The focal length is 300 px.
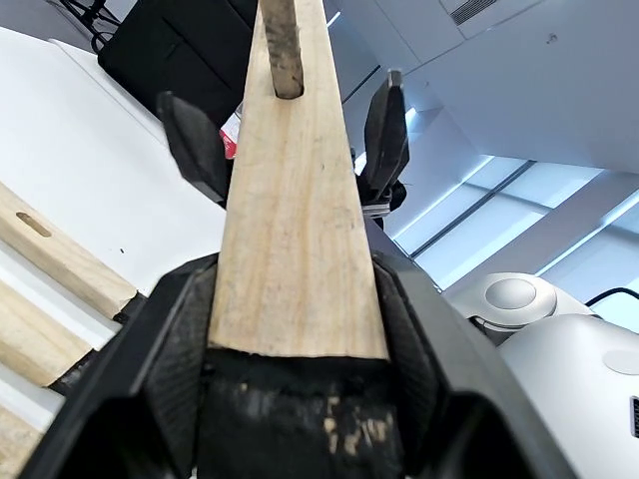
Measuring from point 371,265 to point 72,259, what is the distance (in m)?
0.312

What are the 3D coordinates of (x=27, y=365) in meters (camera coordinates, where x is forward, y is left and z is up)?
(0.200, 0.195, -0.076)

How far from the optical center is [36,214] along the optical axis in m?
0.282

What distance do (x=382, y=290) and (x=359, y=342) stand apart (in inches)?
0.57

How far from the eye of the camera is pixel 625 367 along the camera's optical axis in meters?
0.186

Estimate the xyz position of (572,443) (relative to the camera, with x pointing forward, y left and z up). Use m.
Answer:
(0.166, -0.141, -0.106)

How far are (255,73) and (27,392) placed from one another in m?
0.239

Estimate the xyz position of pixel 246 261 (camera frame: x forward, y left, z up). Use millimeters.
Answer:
(83, 20, -3)

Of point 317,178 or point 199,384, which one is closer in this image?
point 199,384

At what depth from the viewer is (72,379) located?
216 mm

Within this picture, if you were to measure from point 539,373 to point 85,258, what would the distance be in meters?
0.389

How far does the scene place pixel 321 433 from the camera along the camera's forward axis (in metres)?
0.061

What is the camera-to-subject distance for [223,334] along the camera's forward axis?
72 millimetres

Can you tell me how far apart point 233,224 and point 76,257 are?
0.916 feet

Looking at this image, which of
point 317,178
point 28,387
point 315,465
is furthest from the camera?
point 28,387

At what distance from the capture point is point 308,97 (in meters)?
0.123

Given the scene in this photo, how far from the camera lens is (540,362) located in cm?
20.8

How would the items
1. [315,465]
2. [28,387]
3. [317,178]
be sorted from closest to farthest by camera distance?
[315,465] < [317,178] < [28,387]

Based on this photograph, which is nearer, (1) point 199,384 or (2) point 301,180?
(1) point 199,384

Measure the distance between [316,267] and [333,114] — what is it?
68 millimetres

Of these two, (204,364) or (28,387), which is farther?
(28,387)

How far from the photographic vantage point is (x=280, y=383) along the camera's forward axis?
0.067 metres

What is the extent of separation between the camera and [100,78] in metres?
0.631
